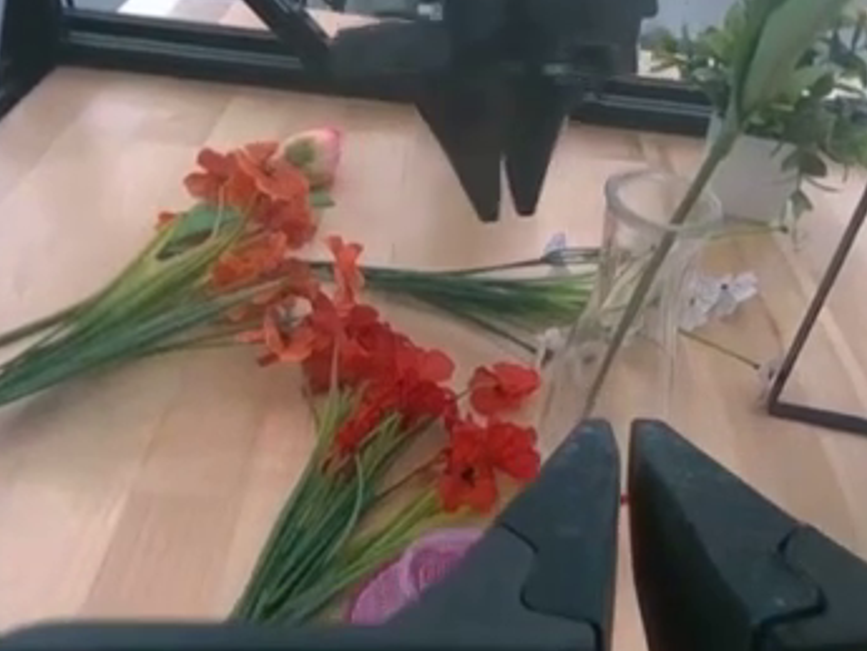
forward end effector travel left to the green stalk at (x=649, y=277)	21 centimeters
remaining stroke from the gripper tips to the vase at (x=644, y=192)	23 centimeters
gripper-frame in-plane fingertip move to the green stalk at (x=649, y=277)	3 centimeters to the right / 4 centimeters down
